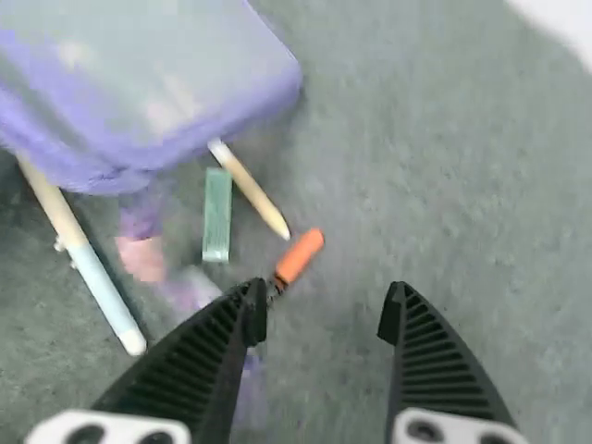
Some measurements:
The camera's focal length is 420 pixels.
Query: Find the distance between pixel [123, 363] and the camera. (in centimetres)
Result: 23.9 cm.
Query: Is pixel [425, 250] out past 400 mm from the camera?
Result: No.
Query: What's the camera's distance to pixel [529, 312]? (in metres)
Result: 0.325 m.
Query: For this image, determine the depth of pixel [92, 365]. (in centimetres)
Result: 23.4 cm.
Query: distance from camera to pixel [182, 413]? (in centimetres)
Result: 7.9 cm.
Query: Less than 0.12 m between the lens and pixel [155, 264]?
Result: No.
